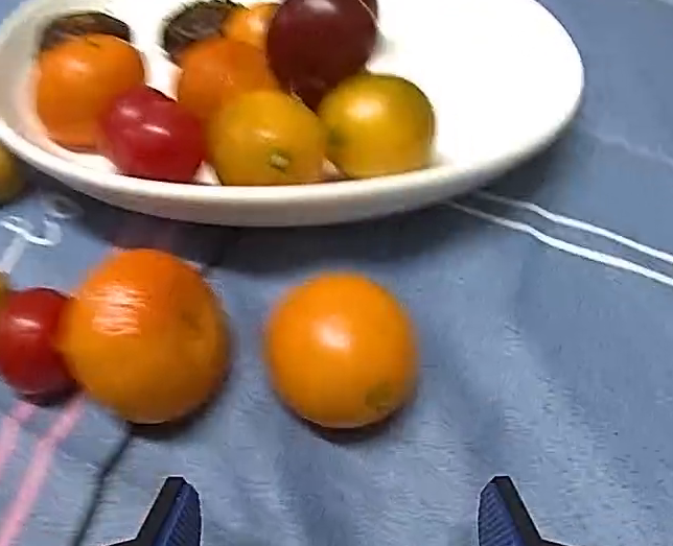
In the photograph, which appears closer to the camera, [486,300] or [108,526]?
[108,526]

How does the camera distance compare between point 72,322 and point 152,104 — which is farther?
point 152,104

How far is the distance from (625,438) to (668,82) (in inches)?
9.24

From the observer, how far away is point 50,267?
199mm

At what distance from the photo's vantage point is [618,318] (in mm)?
192

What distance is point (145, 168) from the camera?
18.9 centimetres

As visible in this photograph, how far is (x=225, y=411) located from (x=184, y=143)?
81mm

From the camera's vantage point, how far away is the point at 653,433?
163 mm

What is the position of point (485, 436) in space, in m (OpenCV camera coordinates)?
(0.039, 0.043, 0.162)

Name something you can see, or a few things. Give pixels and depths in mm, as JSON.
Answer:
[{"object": "white plate", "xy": [506, 37], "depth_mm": 287}, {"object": "red tomato", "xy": [27, 341], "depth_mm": 154}]

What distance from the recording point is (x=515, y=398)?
170mm

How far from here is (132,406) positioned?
0.493ft

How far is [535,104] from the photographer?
0.780 feet

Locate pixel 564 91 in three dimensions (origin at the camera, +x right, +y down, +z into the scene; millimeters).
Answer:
(87, -71, 231)

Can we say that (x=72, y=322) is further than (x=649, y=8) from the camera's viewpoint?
No

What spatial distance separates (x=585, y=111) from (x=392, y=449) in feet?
0.659

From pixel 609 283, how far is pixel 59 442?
178 millimetres

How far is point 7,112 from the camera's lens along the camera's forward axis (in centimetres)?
21.5
